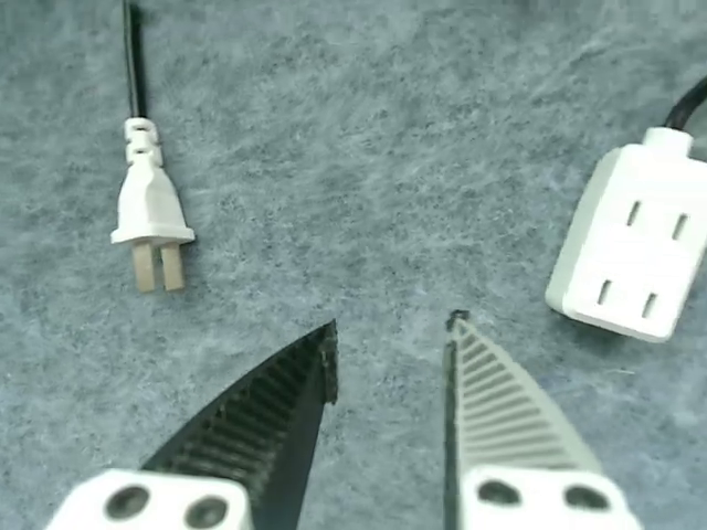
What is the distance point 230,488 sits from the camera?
7.1 cm

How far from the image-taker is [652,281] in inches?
5.09

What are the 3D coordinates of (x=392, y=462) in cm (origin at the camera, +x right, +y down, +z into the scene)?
(1.3, 6.4, 16.3)

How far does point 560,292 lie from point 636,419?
2.01 inches

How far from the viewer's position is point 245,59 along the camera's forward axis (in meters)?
0.15

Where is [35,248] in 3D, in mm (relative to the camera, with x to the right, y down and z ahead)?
(-107, -5, 169)

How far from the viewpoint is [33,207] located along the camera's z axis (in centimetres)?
16.7

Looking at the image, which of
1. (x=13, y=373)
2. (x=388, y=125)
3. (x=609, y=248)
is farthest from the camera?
(x=13, y=373)

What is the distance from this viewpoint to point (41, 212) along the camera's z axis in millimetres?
167

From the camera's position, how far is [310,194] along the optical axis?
0.16 metres

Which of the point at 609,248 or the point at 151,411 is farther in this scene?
the point at 151,411

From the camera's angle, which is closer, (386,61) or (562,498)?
(562,498)

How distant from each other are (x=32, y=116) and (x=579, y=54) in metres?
0.17

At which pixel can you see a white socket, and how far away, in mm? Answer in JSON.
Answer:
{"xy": [635, 248], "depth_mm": 129}

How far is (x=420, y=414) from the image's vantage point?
16.0 centimetres

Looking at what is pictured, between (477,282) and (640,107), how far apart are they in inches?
2.66

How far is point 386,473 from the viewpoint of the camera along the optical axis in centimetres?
16.4

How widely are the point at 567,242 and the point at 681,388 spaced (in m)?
0.06

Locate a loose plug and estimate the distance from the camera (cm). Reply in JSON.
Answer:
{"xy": [149, 211], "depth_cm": 14.4}
